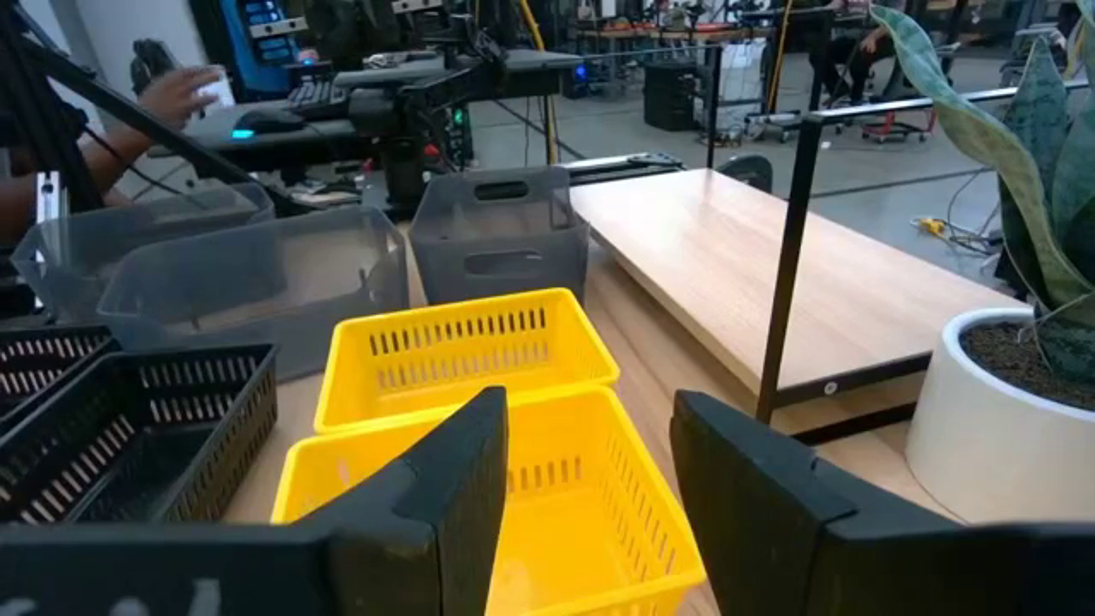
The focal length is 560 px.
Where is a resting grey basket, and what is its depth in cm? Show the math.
Location: (481, 255)
Endpoints: (411, 237), (587, 233)
Size in pixels = √((587 - 411)² + (237 - 233)²) = 176 px
Physical size ≈ 13.2 cm
Distance = focal length · physical size / size in pixels = 560 · 13.2 / 176 = 42.0 cm
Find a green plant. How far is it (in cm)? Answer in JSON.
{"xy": [1058, 266], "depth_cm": 22.2}
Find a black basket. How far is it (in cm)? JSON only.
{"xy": [130, 452], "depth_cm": 33.8}
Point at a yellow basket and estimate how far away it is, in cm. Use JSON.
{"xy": [599, 556], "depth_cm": 25.6}
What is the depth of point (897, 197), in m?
2.921
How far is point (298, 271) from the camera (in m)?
0.527
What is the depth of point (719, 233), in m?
0.480
